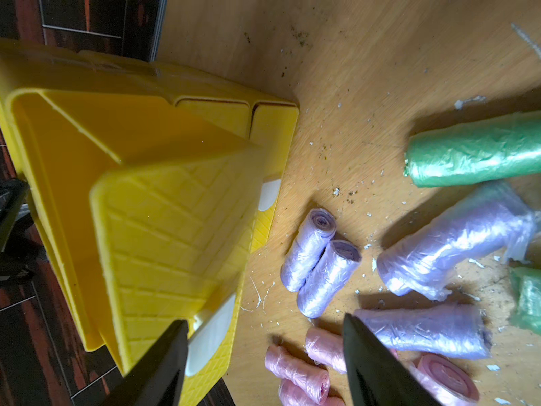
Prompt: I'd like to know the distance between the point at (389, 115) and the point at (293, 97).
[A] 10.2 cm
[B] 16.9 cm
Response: A

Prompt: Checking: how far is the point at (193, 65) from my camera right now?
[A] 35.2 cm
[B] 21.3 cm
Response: A

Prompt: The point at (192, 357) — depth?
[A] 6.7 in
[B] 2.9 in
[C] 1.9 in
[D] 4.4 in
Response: D

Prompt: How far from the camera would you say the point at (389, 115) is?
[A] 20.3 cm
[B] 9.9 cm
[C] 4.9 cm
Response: A

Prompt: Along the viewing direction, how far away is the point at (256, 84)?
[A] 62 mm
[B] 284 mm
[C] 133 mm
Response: B

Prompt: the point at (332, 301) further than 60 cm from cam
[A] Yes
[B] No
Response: B

